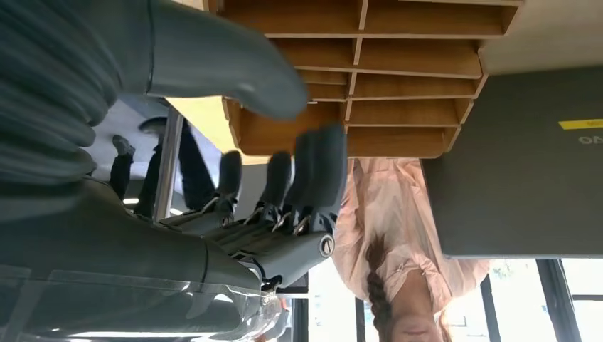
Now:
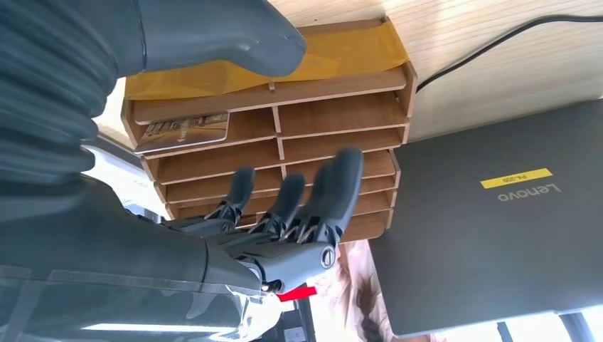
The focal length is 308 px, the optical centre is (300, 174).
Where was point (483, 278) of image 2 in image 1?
[551, 214]
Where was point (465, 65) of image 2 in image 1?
out of view
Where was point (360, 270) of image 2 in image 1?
[376, 224]
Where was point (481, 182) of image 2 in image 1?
[560, 123]
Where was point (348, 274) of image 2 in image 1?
[362, 228]
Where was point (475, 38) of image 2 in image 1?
out of view
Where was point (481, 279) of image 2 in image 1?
[549, 214]
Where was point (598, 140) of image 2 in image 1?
out of view
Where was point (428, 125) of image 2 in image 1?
[506, 57]
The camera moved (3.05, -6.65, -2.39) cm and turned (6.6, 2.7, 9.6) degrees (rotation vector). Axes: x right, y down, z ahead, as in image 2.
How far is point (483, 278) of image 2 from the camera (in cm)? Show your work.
In image 1: (551, 214)
Lens distortion: small
With the camera's turn undone = (551, 214) rotated by (-6.6, -2.7, -9.6) degrees = (537, 208)
Disparity in y = 208 - 278 = -70 px
Pixels from centre = 208 - 174 = 34 px
Depth = (focal length * move down - pixels from centre * move ahead) / disparity = (308 * (-6.65) - 34 * (-2.39)) / (-70) = (-2048.2 - (-81.26)) / (-70) = -1966.94 / (-70) = 28.1 cm
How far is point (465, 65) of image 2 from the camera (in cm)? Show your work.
In image 1: out of view, so can't triangulate
Depth by eye: about 30.7 cm
